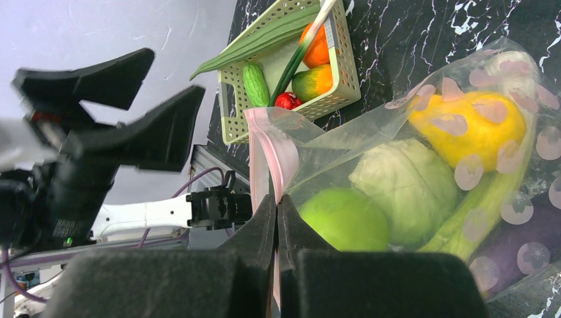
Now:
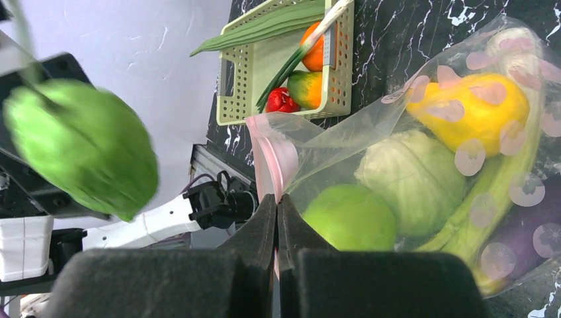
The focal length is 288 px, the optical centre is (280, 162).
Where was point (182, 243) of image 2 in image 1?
[180, 243]
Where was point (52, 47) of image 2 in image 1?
[56, 44]
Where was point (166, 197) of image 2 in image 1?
[165, 197]
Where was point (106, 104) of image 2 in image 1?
moved
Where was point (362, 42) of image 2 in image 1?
[365, 48]
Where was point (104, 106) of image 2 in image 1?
moved
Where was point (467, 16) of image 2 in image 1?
[470, 26]
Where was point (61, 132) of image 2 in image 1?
moved
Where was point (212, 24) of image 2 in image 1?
[216, 26]
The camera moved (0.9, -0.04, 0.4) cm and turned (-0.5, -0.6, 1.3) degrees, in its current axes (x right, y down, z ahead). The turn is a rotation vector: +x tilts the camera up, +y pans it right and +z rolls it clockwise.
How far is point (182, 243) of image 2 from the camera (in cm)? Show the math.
Match in image 1: (180, 243)
Lens distortion: small
Corrected for the turn = (180, 243) rotated by (0.5, 0.6, -1.3) degrees = (185, 242)
Disparity in x = 185 − 182 = 3 px, too small to triangulate
Estimated depth ≈ 87.6 cm
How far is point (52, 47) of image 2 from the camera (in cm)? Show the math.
Match in image 1: (56, 44)
Lens distortion: small
Corrected for the turn = (56, 44) rotated by (0.5, 0.6, -1.3) degrees = (57, 47)
Disparity in x = 57 − 52 = 5 px, too small to triangulate
Estimated depth ≈ 58.4 cm
